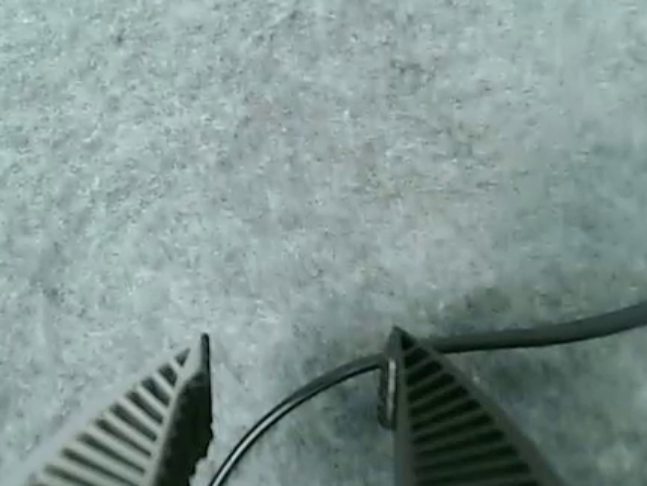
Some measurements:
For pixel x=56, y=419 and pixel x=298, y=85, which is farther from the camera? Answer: Pixel x=298, y=85
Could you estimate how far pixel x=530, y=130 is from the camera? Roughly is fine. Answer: 197 mm
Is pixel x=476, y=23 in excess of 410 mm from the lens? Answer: Nope
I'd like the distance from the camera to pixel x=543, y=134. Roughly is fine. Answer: 195 mm
